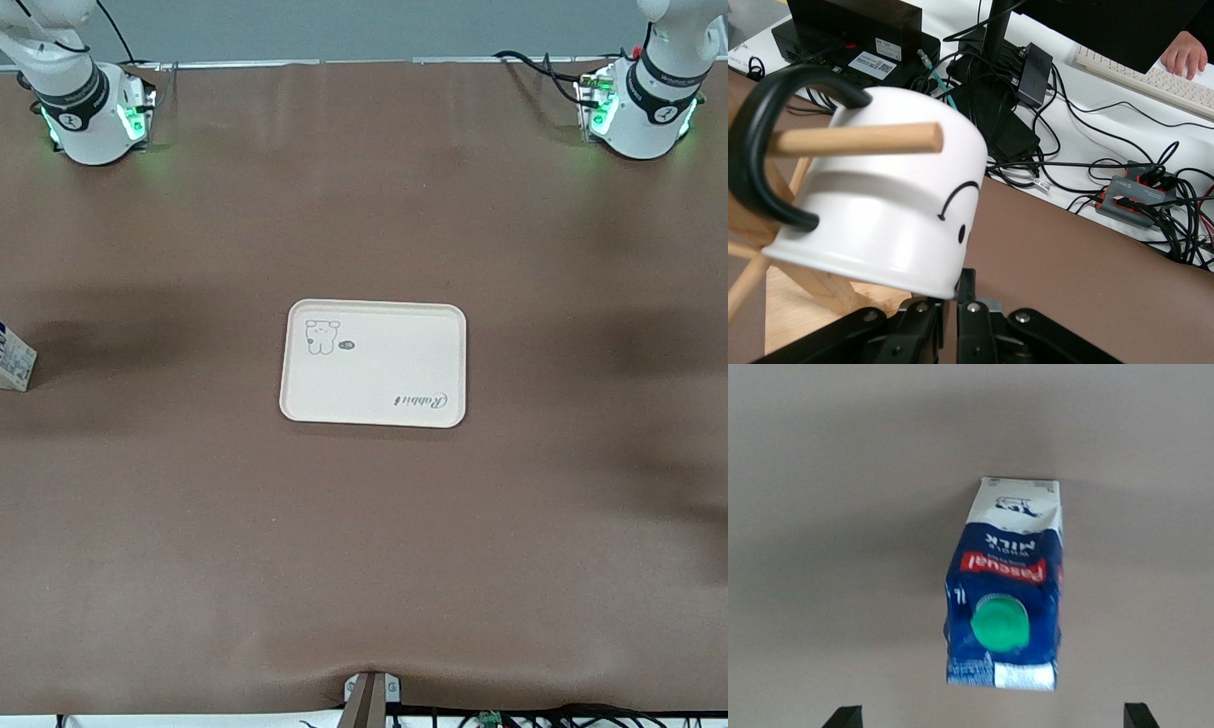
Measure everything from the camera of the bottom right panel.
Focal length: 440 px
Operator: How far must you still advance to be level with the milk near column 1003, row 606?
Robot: Around 97mm forward.
